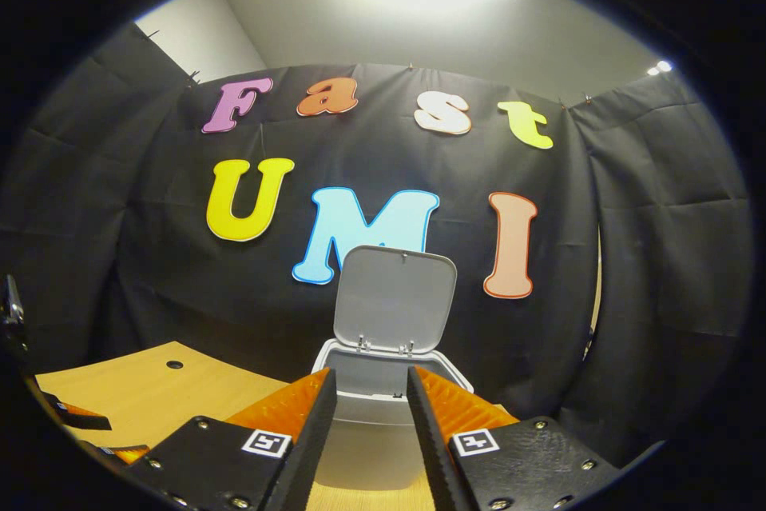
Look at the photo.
Q1. Does the lid surpass 6 inches in width? Answer in JSON.
A1. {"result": true}

Q2. What distance separates the lid from the camera in inches? Answer in JSON.
A2. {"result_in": 16}

